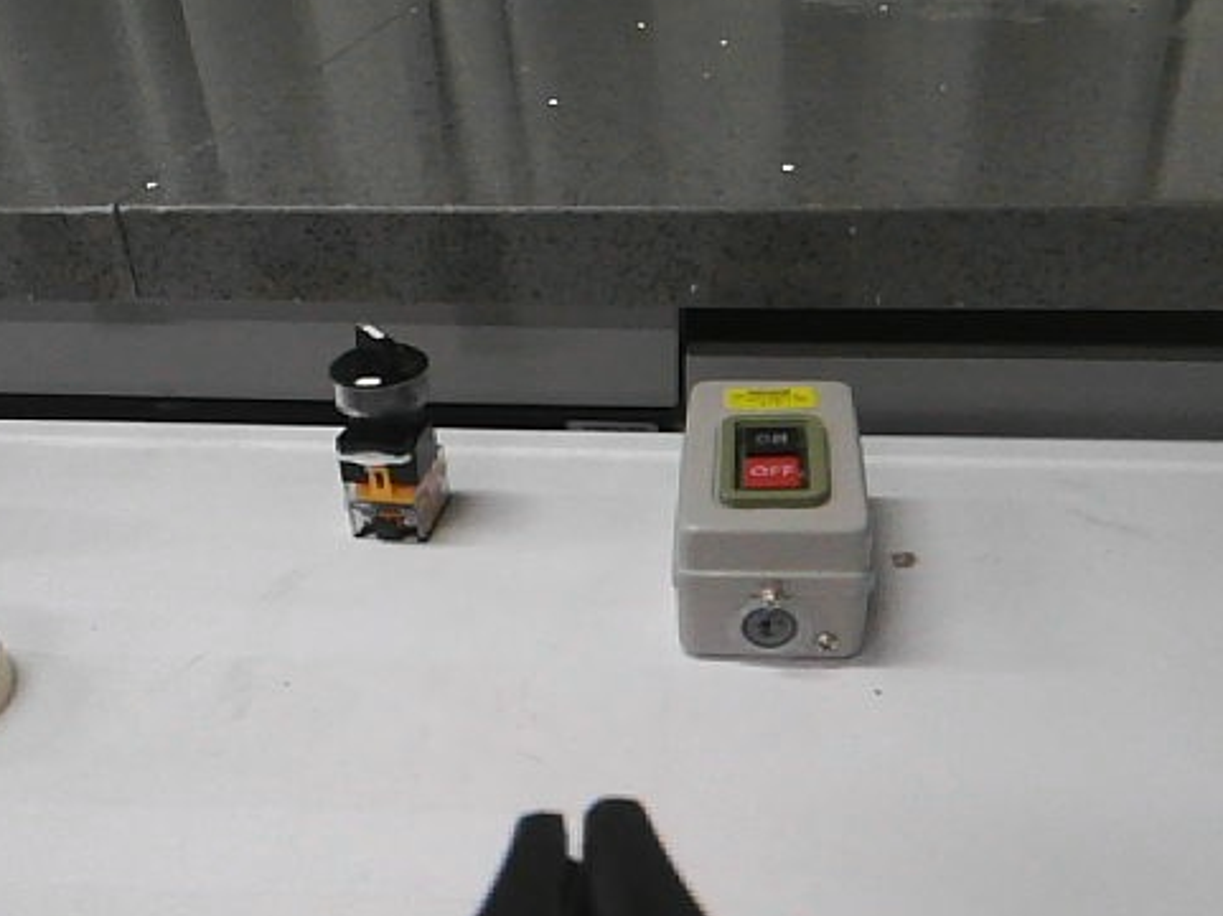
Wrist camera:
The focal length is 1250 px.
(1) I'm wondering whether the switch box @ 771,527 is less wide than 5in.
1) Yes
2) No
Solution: 1
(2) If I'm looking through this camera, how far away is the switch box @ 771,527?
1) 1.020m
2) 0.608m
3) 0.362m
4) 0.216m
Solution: 3
